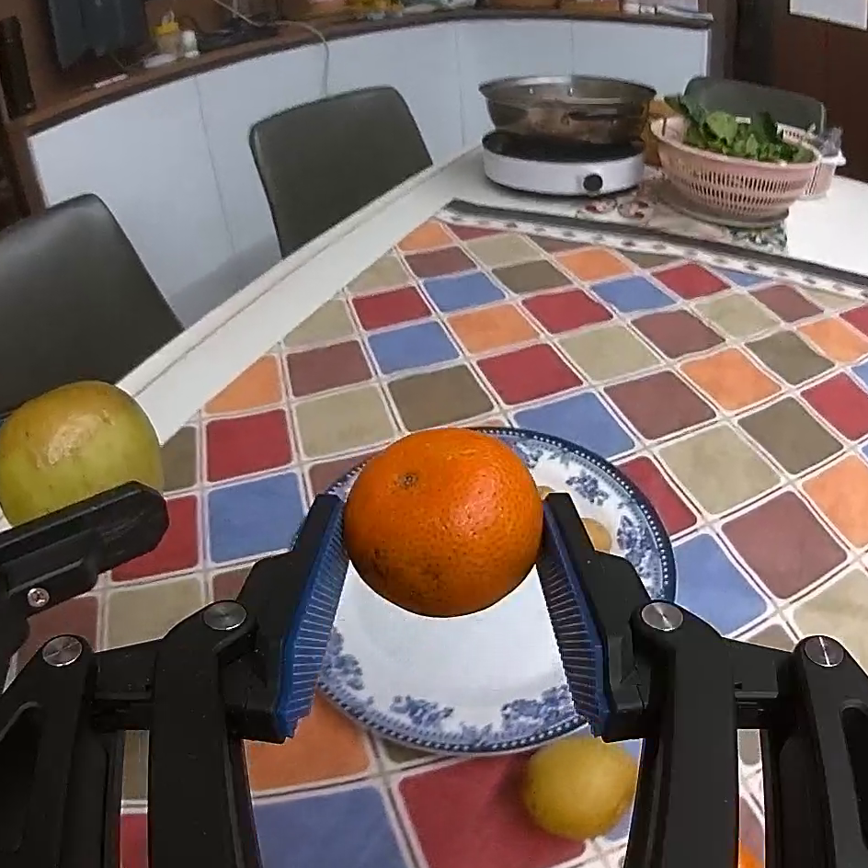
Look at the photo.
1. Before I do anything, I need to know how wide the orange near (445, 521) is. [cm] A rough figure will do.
4 cm
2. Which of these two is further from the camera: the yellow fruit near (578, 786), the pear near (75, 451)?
the yellow fruit
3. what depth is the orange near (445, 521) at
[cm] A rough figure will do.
10 cm
